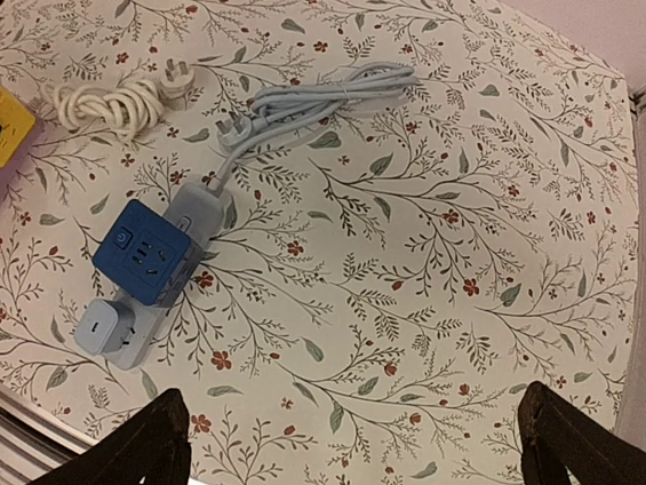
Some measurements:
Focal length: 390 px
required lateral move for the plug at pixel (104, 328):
left
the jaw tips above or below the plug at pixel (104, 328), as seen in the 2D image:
below
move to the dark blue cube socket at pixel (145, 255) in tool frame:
left by 14 centimeters, then down by 4 centimeters, then forward by 15 centimeters
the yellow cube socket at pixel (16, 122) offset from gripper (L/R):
left by 30 centimeters
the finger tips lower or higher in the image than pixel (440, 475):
higher
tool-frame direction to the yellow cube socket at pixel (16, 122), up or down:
up
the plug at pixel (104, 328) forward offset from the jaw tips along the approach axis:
12 centimeters
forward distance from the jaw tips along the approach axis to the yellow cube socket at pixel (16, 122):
20 centimeters
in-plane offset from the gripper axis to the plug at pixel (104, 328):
left by 18 centimeters, then down by 9 centimeters
